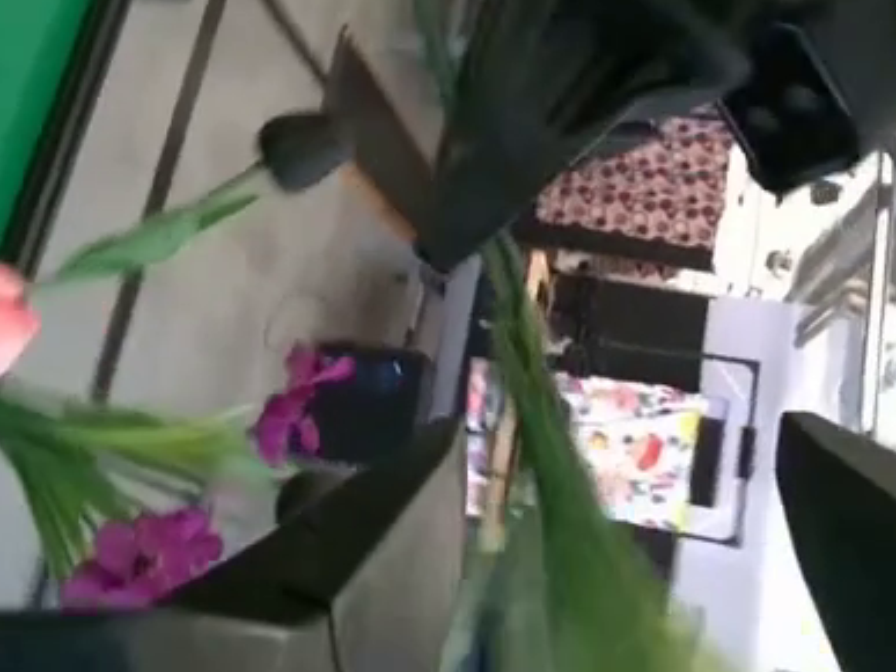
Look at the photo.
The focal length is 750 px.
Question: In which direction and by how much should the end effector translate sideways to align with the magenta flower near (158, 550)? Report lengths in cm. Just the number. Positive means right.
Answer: -16.9

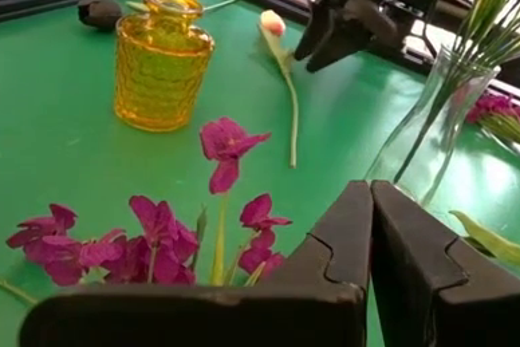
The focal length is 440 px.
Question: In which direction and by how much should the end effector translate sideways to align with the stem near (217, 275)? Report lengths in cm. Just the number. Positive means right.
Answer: -6.9

